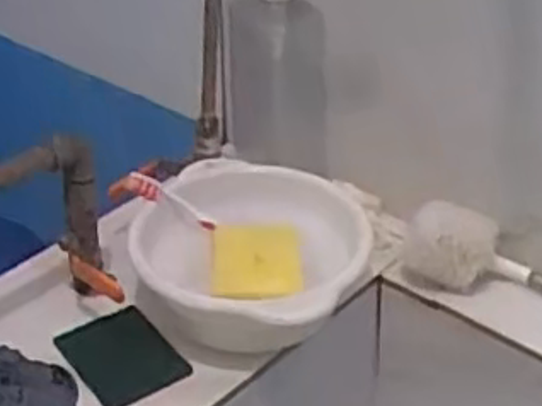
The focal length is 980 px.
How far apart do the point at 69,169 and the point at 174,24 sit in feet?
0.859

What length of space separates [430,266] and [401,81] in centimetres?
16.5

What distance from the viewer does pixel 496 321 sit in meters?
0.847

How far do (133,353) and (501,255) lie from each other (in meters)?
0.331

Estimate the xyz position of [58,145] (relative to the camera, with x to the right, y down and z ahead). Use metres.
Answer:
(-0.170, -0.046, 0.787)

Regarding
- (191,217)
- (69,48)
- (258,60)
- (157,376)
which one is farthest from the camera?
(69,48)

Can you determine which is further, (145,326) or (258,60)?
(258,60)

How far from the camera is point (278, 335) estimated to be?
78.6 cm

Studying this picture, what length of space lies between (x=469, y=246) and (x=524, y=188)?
0.070 m

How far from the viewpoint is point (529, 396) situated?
2.644 feet

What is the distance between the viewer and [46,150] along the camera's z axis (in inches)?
30.03

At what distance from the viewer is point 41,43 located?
122.0 centimetres

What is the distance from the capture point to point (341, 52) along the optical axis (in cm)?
88.4

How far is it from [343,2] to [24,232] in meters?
0.506

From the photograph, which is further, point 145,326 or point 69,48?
point 69,48

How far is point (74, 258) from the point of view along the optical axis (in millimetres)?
801

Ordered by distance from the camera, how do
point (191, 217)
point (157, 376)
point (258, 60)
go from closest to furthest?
point (157, 376) < point (191, 217) < point (258, 60)

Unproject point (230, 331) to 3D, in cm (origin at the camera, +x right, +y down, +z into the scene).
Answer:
(-3.3, 10.5, 79.8)

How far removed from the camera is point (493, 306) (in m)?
0.858

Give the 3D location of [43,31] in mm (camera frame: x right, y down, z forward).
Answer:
(-279, -210, 1212)

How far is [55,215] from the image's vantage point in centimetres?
111.2

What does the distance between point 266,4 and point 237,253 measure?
226mm
